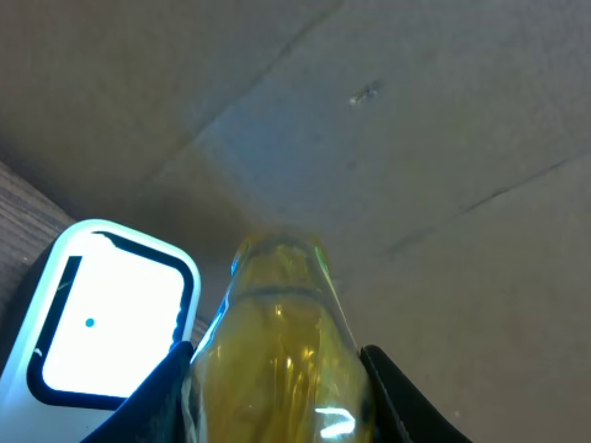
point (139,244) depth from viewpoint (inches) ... 8.5
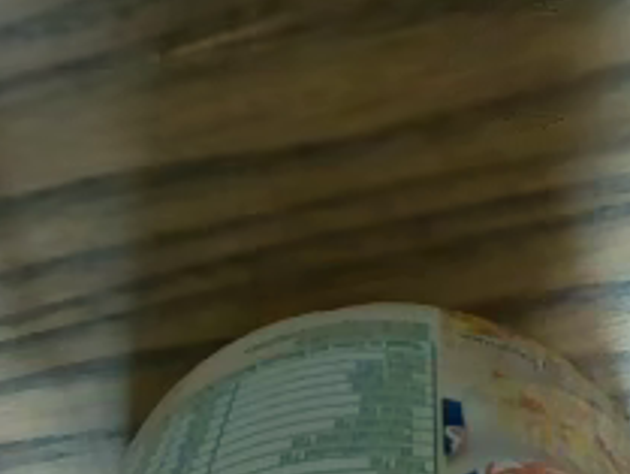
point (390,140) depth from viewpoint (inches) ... 4.2
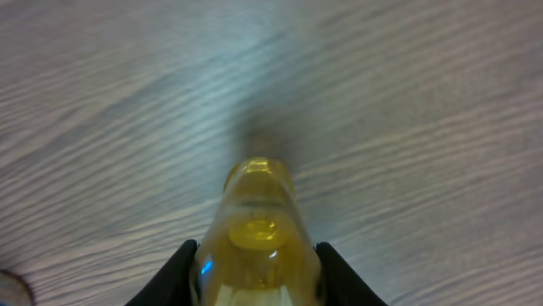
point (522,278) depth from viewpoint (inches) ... 11.7
